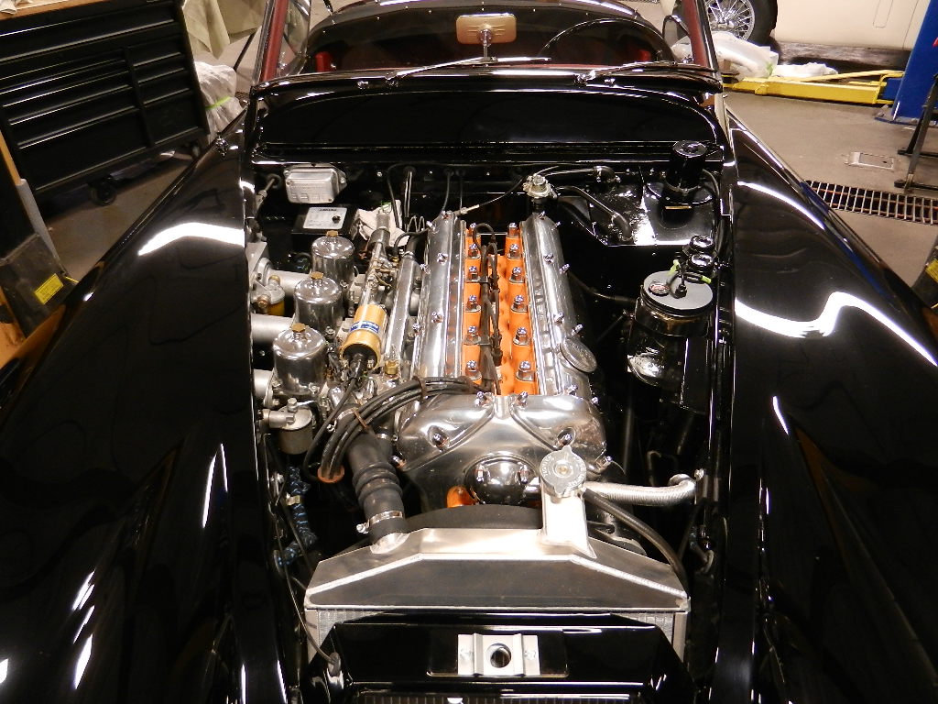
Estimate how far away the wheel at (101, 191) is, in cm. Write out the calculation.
Edge pixels: (104, 176), (104, 206)
True size ≈ 15.1 cm
Size in the image = 206 - 176 = 30 px
Focal length ≈ 680 px
Distance from the camera = focal length * true size / size in the image = 680 * 15.1 / 30 = 342.3 cm
